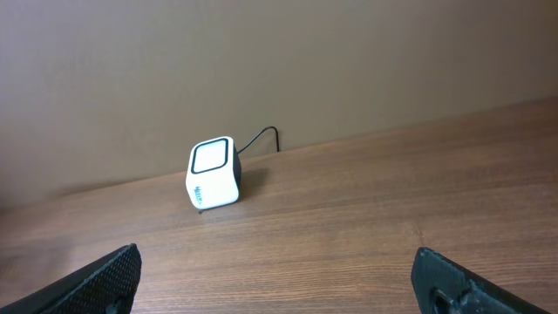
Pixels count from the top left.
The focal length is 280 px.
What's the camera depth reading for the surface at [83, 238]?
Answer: 54.1 centimetres
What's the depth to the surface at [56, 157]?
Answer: 75.0 centimetres
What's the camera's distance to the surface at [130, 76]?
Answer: 61.8 centimetres
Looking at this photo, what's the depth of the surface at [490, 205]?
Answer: 33.4 centimetres
